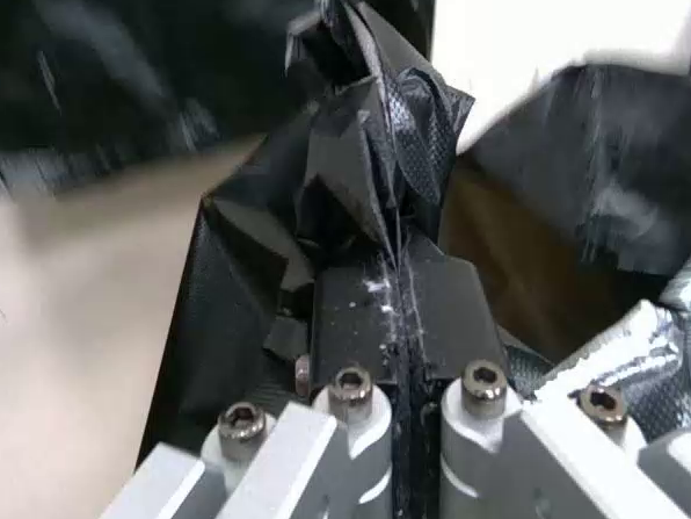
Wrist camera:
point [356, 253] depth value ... 6in.
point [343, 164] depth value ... 6in.
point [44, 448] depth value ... 20in.
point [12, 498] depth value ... 20in.
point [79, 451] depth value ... 21in.
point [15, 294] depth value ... 18in.
